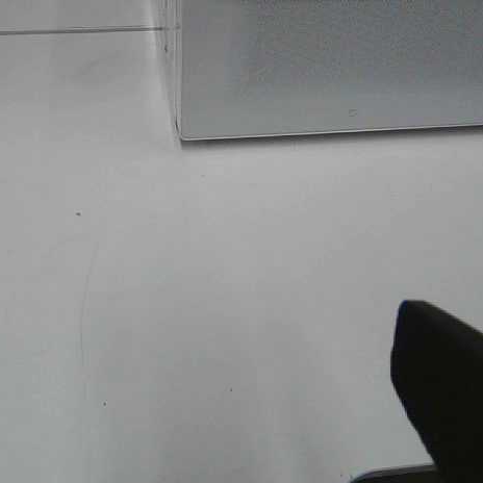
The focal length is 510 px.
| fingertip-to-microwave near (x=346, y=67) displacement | 15 centimeters to the right, then 4 centimeters up, then 40 centimeters forward. |
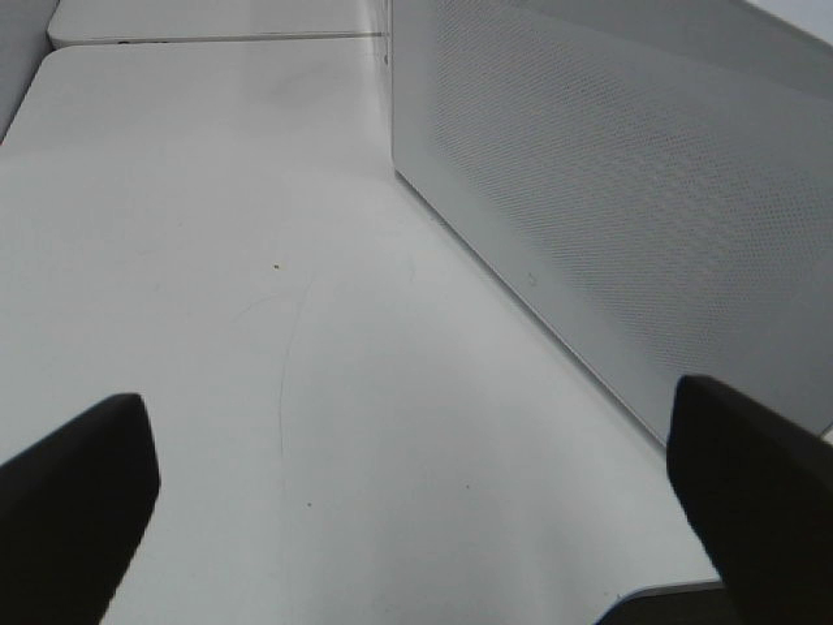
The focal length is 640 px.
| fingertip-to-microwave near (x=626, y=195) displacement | 11 centimeters to the right, then 0 centimeters up, then 21 centimeters forward. |
